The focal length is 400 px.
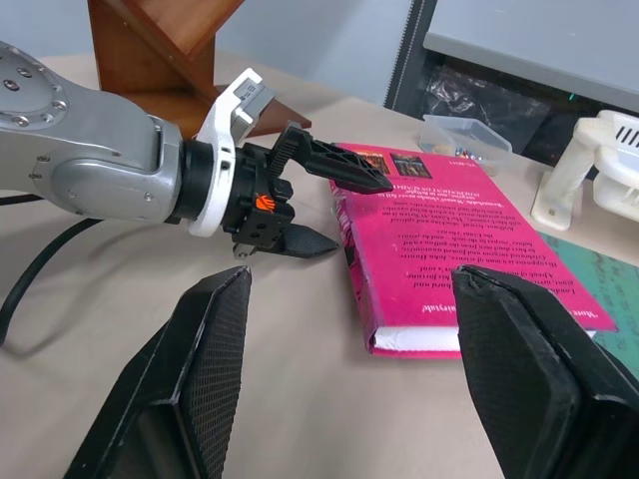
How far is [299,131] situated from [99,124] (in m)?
0.109

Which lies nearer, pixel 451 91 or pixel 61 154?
pixel 61 154

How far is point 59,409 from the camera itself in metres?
0.200

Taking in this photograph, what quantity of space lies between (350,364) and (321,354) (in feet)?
0.064

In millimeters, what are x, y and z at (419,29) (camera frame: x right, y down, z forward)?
(216, -413, 770)

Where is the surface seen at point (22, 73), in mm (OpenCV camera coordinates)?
(-128, -73, 174)

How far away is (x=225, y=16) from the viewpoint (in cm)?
39.3

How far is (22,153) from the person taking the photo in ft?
0.559

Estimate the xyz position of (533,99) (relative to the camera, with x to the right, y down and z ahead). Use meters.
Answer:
(0.487, -0.303, 0.846)

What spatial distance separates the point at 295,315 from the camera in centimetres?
27.6

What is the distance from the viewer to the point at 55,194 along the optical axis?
0.624ft

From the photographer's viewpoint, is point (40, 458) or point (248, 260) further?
point (248, 260)

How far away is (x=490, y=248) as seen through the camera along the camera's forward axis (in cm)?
29.5

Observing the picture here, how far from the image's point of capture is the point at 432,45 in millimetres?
781

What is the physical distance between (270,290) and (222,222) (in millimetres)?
75

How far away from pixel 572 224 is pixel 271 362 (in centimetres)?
41.3

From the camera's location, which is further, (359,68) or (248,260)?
(359,68)

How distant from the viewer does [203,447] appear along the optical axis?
0.209 feet

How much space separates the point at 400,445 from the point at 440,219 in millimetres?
175

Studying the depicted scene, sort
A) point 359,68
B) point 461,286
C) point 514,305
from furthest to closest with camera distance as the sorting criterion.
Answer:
1. point 359,68
2. point 461,286
3. point 514,305

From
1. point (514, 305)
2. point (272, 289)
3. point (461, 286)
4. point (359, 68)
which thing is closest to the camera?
point (514, 305)

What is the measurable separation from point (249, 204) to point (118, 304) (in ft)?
0.372

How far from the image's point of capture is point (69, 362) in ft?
0.721
